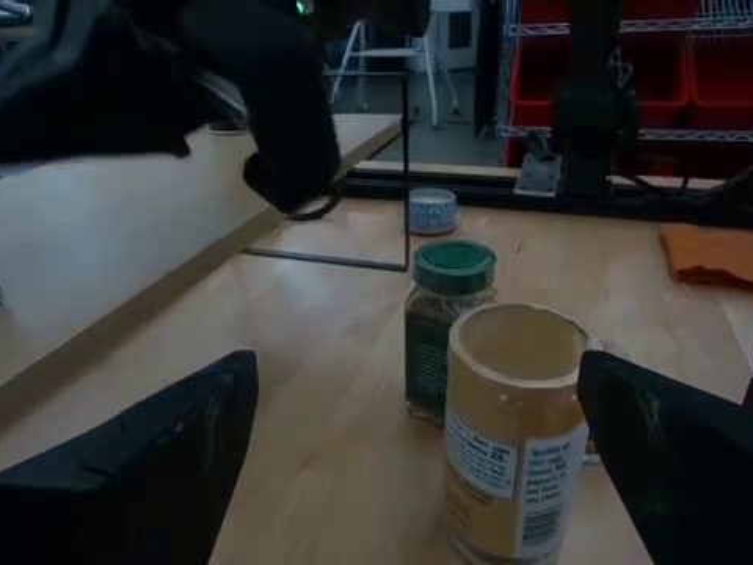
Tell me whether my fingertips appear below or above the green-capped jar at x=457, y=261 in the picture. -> below
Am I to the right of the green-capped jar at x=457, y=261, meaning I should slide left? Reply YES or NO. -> NO
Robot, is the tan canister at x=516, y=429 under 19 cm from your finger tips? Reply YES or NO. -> YES
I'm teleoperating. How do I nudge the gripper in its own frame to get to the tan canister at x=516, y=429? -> 4.2 cm right, then 5.7 cm down, then 6.2 cm forward
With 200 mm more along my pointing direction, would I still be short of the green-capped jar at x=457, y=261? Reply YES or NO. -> NO
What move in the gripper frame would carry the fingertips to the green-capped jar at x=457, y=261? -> 3.4 cm right, then 2.5 cm down, then 17.0 cm forward
